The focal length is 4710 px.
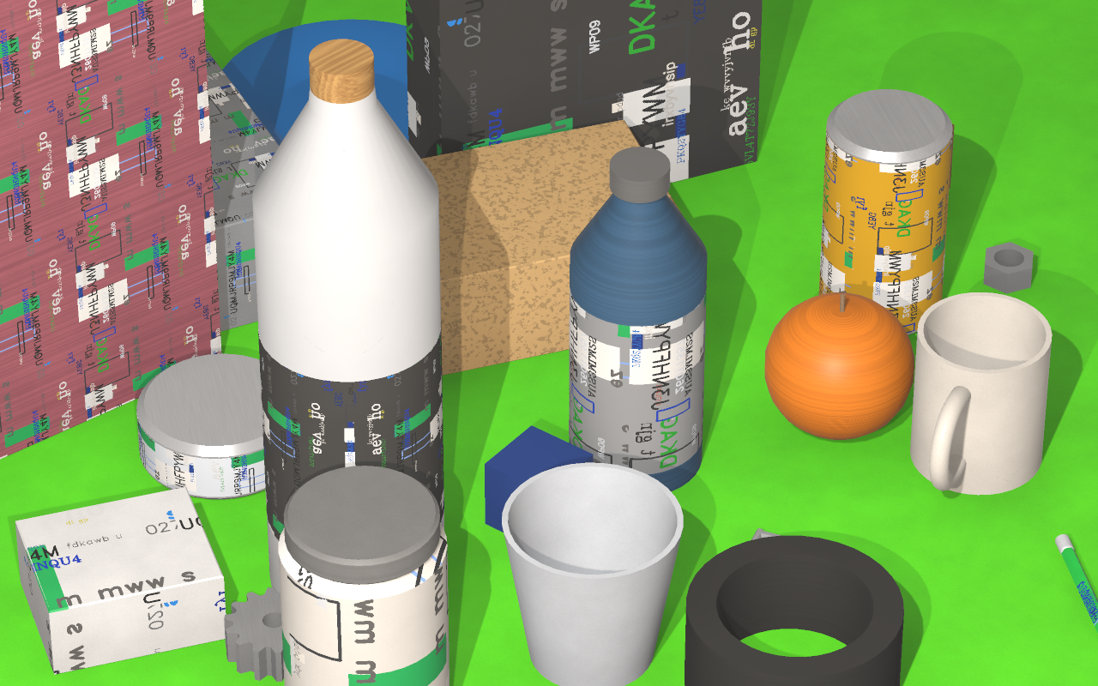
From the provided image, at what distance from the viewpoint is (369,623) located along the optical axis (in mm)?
2185

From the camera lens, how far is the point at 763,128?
8.767 ft

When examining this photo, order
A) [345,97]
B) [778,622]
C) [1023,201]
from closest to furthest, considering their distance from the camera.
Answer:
[345,97] < [778,622] < [1023,201]

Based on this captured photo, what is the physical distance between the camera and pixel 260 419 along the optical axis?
7.886 ft

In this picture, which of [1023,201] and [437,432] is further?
[1023,201]

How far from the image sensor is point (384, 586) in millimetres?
2178

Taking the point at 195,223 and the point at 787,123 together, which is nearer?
the point at 195,223

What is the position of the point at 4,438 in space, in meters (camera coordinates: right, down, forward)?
(-0.281, 0.049, 2.427)

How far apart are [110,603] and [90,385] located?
0.639 feet

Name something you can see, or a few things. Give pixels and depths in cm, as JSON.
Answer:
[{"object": "nut", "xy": [1008, 267], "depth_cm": 254.3}, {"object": "jar", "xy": [364, 582], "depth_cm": 217.4}]

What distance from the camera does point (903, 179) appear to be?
2448 millimetres

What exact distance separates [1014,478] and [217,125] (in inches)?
18.90

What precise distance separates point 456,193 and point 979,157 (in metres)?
0.322

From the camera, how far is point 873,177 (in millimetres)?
2448

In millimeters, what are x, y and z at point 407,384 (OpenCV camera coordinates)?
(-67, 20, 2248)

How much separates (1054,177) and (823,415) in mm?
295

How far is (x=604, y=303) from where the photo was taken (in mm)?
2340

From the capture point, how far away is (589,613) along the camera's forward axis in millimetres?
2248
